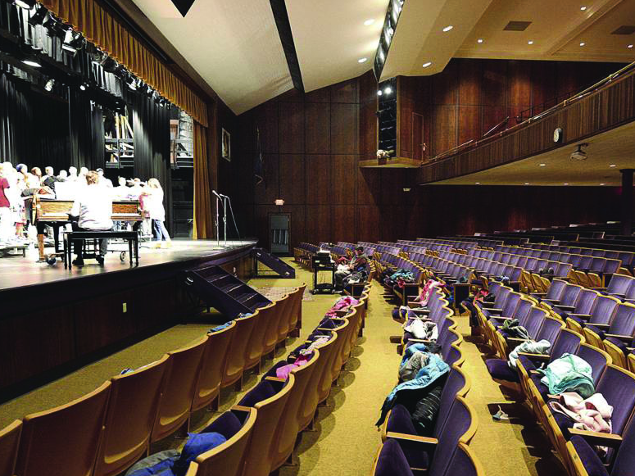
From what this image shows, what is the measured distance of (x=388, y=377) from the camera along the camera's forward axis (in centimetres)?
379

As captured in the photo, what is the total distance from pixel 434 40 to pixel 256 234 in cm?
805

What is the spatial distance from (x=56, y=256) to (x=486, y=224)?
14.3 metres

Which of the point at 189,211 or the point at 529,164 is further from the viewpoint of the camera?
the point at 189,211

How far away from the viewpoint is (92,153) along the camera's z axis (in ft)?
39.3

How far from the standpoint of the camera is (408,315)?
4.41m

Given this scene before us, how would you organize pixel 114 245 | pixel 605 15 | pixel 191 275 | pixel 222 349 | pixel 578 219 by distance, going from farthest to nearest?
pixel 578 219 > pixel 605 15 > pixel 114 245 > pixel 191 275 > pixel 222 349

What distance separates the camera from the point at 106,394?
184cm

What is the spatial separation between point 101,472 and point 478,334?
4.06 metres

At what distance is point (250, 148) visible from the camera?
52.8ft

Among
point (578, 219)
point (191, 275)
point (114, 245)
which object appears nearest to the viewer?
point (191, 275)

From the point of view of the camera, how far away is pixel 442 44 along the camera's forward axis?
43.6 ft

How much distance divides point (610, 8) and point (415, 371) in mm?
14812

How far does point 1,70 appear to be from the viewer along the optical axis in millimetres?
9521

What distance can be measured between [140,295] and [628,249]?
807cm

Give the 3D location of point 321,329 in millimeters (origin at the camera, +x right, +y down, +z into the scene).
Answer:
(43, 740, 3756)

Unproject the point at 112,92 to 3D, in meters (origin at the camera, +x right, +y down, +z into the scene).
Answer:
(-4.12, -2.95, 10.25)

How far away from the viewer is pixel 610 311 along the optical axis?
3.74 meters

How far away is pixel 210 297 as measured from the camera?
5.64m

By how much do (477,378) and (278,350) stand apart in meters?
1.92

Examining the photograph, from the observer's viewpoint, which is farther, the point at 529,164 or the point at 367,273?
the point at 529,164

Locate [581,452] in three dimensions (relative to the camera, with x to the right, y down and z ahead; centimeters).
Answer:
(104, 84, 172)

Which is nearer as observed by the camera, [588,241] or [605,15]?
[588,241]
